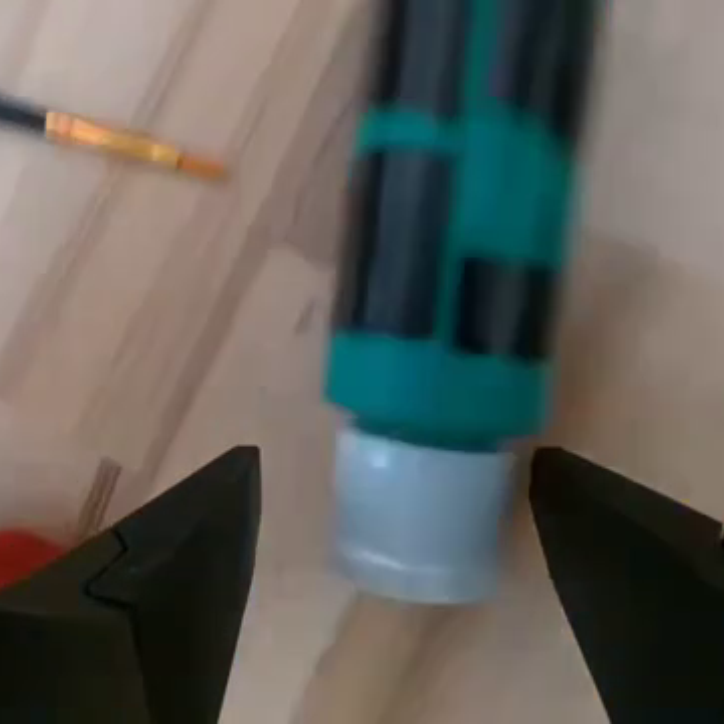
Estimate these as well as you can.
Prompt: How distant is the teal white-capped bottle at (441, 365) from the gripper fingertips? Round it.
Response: 3cm

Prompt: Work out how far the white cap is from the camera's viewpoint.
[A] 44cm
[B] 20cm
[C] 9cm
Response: C

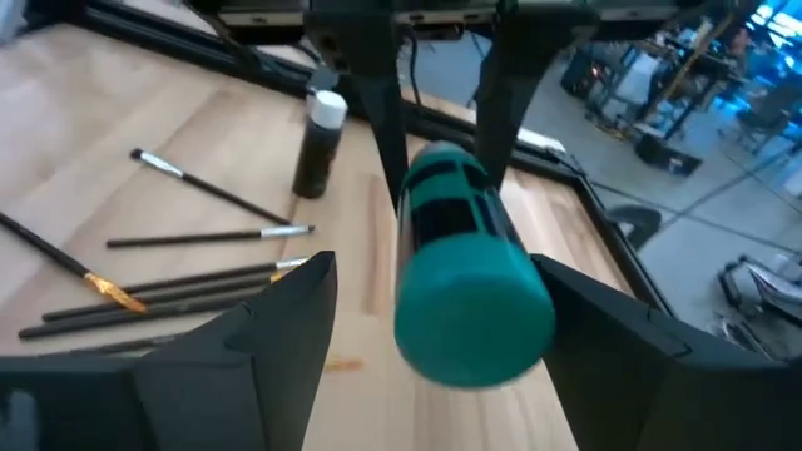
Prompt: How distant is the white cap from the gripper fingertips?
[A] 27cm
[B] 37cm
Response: A

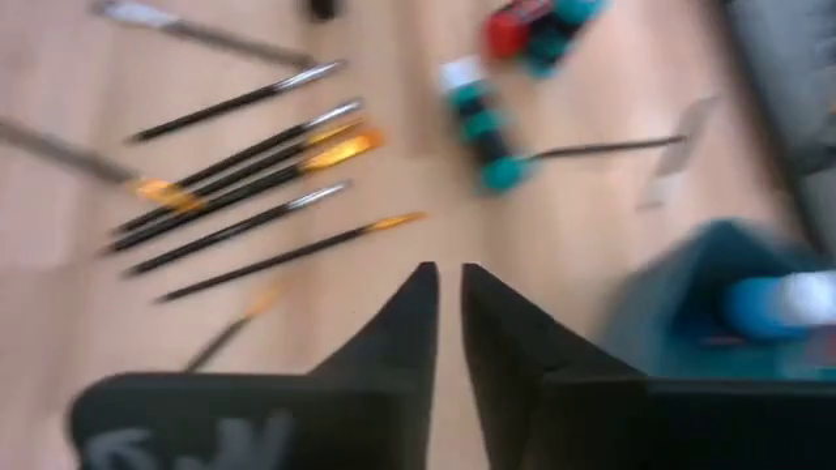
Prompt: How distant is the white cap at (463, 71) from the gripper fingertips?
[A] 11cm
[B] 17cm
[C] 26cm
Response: C

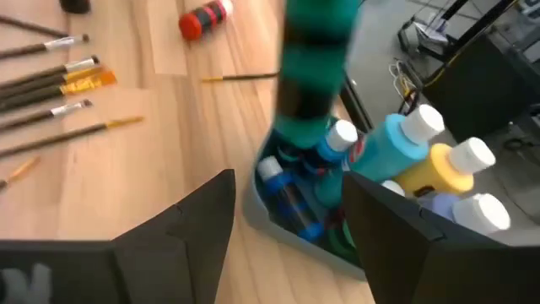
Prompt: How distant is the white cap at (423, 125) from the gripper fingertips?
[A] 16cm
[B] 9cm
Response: A

